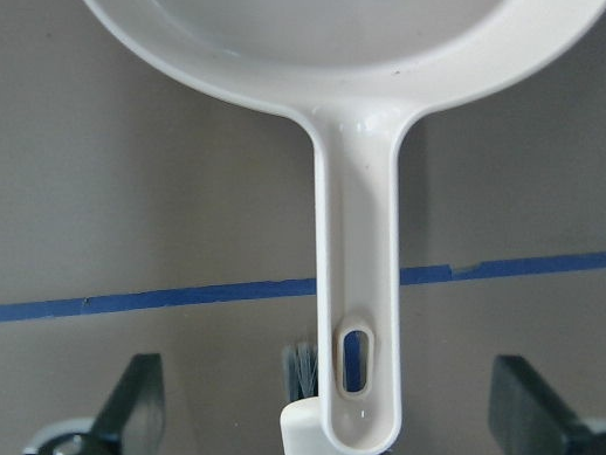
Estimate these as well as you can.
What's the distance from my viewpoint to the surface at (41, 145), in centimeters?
24.7 centimeters
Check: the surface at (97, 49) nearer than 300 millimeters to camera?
Yes
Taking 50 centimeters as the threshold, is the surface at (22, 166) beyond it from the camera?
No
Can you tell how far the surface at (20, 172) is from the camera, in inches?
9.8 inches
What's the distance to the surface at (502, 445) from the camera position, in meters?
0.128 meters
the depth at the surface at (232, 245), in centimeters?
26.7 centimeters
